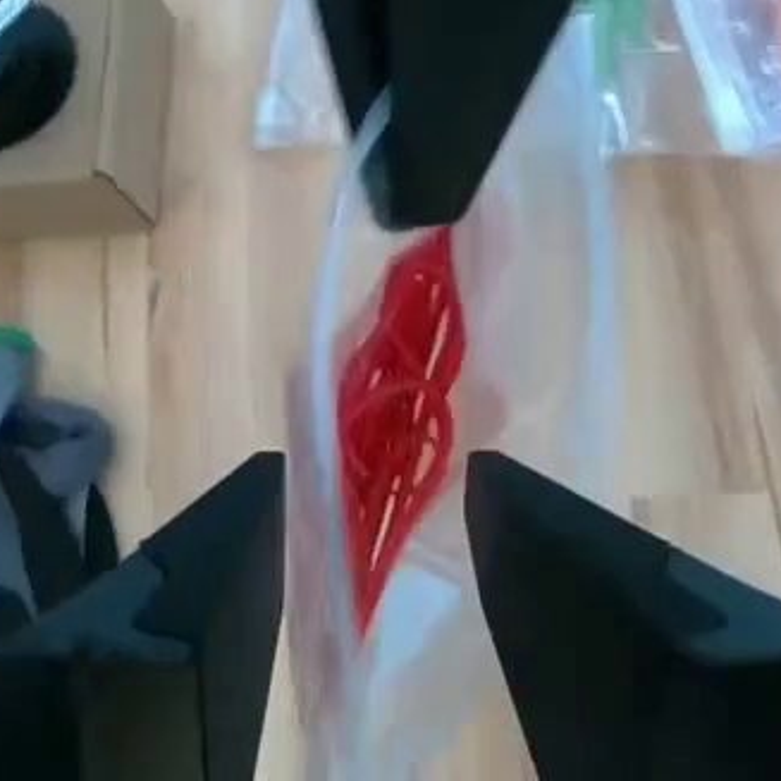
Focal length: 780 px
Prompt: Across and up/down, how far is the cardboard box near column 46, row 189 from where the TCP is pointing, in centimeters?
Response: 11.2 left / 1.5 up

